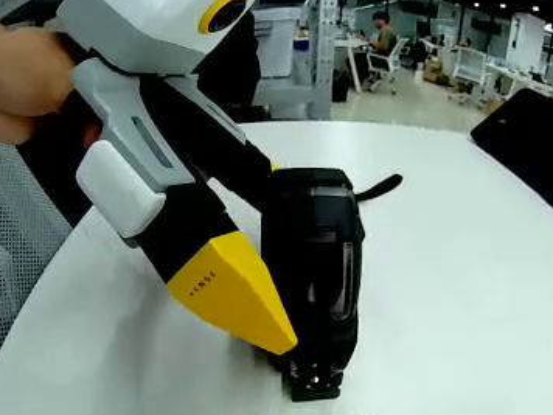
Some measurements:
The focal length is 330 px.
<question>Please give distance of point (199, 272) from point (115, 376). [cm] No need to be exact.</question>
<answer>Approximately 12 cm.</answer>
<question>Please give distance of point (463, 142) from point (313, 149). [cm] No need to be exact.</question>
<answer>Approximately 26 cm.</answer>
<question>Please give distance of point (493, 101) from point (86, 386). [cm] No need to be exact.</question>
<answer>Approximately 513 cm.</answer>
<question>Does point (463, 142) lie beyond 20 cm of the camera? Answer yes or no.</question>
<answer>Yes.</answer>
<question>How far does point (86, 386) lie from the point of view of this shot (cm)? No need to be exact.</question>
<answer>Approximately 15 cm.</answer>
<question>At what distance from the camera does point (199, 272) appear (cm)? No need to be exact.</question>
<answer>Approximately 10 cm.</answer>
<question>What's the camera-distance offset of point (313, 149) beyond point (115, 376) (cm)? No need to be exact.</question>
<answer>Approximately 26 cm.</answer>
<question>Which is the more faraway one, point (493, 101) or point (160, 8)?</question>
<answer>Point (493, 101).</answer>
